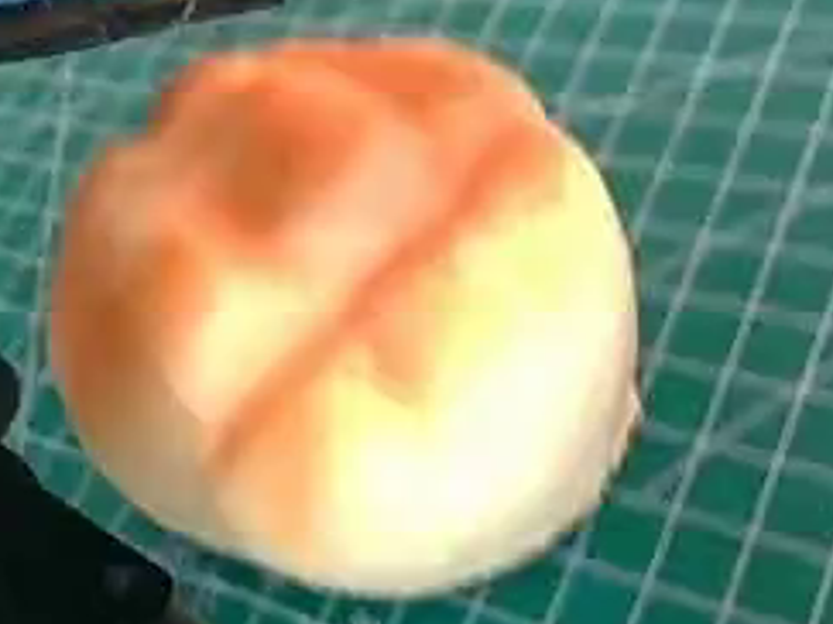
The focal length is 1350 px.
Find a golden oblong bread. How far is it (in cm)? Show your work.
Pixel: (344, 306)
Edge pixels: (49, 317), (632, 317)
Size in pixels = 632 - 49 = 583 px
Real size ≈ 7.2 cm
Depth = focal length · real size / size in pixels = 1350 · 7.2 / 583 = 16.7 cm
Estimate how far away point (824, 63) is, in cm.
19.5
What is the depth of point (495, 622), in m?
0.168
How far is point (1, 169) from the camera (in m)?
0.261
